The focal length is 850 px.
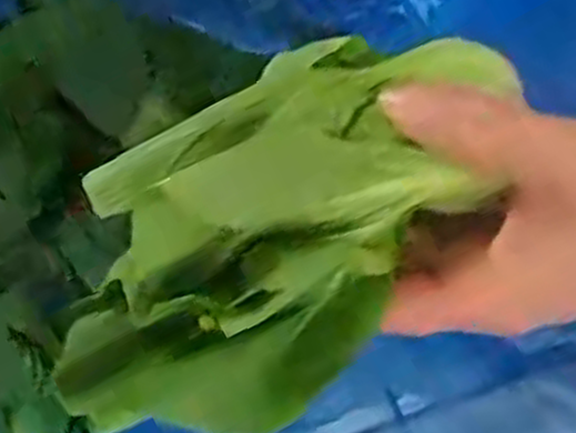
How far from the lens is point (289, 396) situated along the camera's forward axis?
0.246 m

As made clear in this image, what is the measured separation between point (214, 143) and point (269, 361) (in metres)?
0.066

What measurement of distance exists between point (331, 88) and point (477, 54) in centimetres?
5.8

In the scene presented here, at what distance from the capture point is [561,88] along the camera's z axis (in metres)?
0.403

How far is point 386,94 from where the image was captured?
25.4 cm

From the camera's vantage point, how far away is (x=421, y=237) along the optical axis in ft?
0.911

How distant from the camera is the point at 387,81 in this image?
26.0 cm

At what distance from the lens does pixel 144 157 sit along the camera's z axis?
0.225 metres

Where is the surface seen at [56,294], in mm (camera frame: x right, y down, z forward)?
(-138, 47, 498)

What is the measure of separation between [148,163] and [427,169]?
8.4cm

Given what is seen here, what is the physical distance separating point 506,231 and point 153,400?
11.4 cm

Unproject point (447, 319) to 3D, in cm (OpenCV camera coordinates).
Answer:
(4.7, 3.0, 26.3)

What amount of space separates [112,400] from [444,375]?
0.414 feet

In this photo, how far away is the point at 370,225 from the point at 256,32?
25.5cm

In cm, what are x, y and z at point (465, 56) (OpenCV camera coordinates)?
(5.6, -5.1, 27.8)

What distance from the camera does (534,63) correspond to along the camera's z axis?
0.411 meters

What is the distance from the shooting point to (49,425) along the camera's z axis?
51.1cm

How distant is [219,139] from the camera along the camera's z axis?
0.759ft
